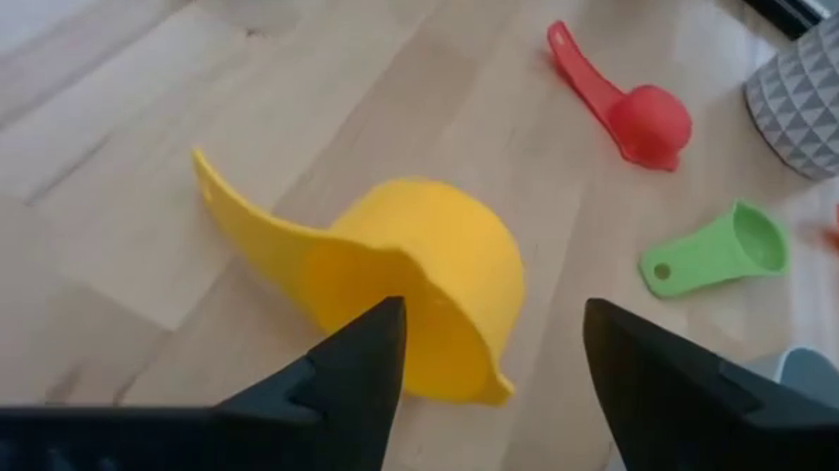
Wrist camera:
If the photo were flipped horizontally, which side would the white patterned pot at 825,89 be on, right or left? left
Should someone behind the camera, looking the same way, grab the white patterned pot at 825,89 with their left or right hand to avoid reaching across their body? right
